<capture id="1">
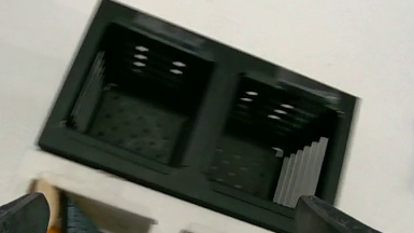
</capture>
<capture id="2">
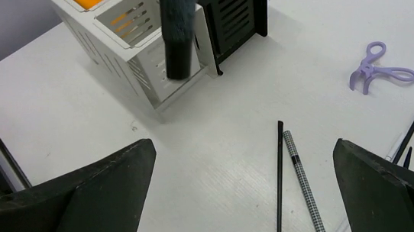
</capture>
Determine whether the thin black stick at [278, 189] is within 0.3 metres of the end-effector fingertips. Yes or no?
Yes.
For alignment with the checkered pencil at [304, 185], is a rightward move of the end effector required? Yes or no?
Yes.
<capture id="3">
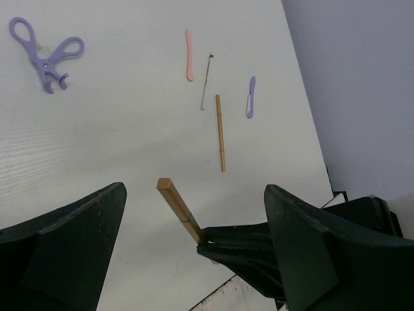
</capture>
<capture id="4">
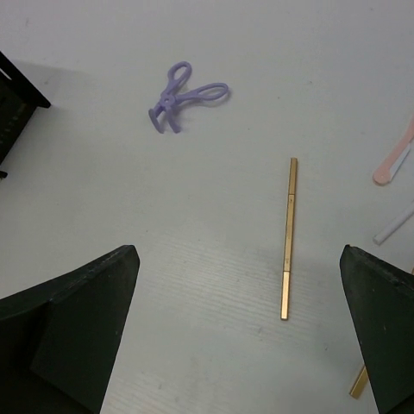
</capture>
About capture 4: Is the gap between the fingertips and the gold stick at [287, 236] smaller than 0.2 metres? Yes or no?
Yes.
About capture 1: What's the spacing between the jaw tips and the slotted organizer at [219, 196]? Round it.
0.11 metres.
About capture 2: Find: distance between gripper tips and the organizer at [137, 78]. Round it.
0.24 metres.
